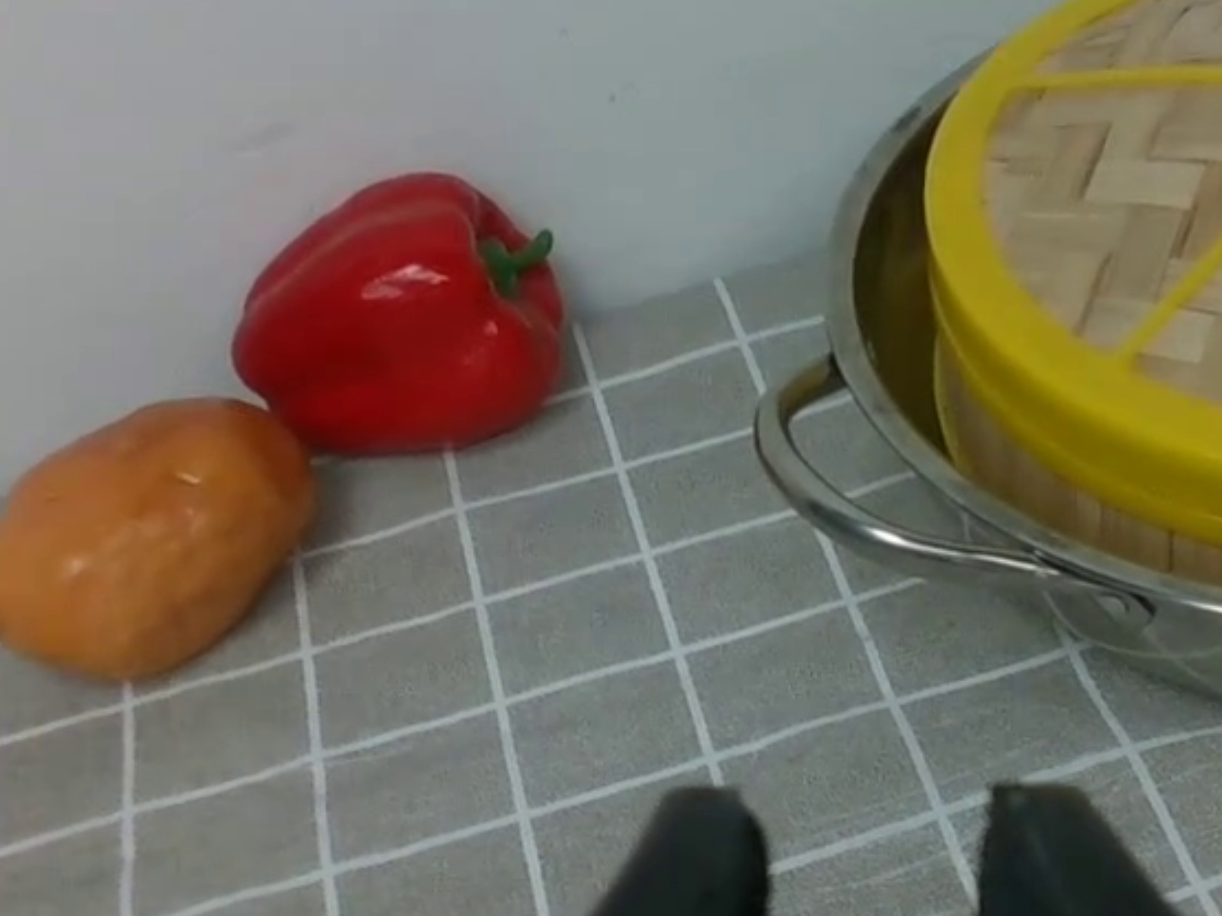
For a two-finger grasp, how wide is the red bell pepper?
Probably around 0.089 m.
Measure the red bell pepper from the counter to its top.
Its top is 0.072 m up.
